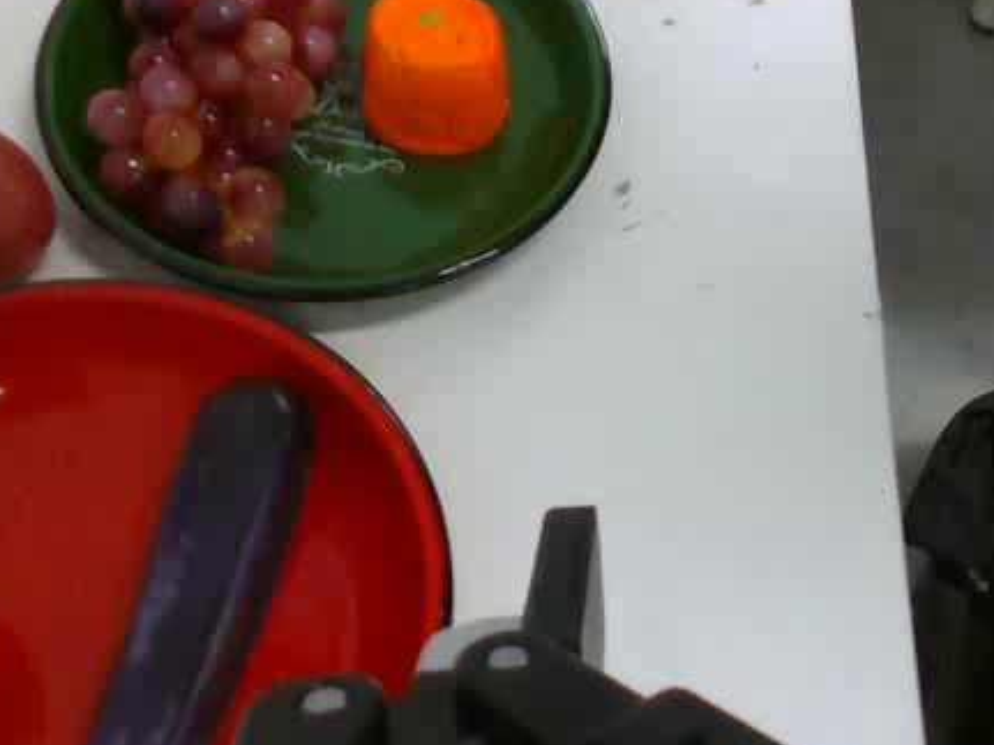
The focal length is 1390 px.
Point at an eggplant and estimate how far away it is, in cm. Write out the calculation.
Location: (224, 531)
Edges: (124, 646), (234, 688)
Apparent span = sqrt((234 - 124)**2 + (688 - 646)**2) = 118 px
Real span ~ 3.5 cm
Depth = focal length * real span / apparent span = 1390 * 3.5 / 118 = 41.2 cm
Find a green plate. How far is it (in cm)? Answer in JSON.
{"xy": [383, 220], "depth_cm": 55.8}
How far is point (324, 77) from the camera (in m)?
0.576
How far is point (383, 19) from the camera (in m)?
0.551
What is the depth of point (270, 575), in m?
0.459
